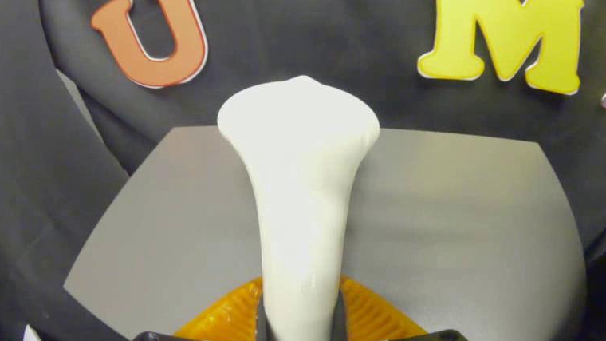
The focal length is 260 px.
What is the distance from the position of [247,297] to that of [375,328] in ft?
0.214

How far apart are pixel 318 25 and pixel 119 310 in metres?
0.470

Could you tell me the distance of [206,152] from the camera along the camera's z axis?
0.819ft

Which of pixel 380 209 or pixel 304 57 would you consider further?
pixel 304 57

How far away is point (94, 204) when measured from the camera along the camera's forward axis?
516 mm

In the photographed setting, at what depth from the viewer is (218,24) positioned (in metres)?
0.354

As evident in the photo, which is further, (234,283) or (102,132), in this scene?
(102,132)

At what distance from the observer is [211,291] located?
14.0cm

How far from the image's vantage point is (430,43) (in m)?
0.316

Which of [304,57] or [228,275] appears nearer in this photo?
[228,275]

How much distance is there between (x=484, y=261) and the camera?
0.126 metres

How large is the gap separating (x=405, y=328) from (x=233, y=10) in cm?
48.2

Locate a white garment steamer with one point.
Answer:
(301, 204)

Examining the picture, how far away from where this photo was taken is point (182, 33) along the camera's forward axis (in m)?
0.364

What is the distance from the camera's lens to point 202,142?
266 mm

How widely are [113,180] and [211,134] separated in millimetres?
537

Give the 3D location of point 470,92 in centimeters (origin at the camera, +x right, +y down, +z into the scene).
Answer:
(28.8, -15.6, 35.2)

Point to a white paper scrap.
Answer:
(32, 340)

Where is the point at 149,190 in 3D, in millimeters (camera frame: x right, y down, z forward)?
(-151, 22, 219)
